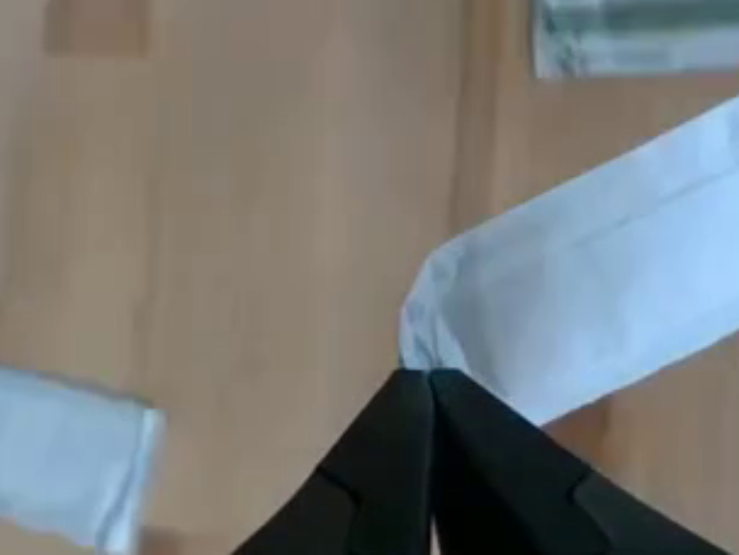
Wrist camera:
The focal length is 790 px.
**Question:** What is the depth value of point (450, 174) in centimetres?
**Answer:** 20.0 centimetres

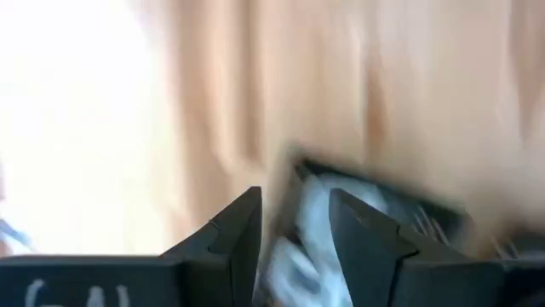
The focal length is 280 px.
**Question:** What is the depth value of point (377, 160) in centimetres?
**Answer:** 21.3 centimetres

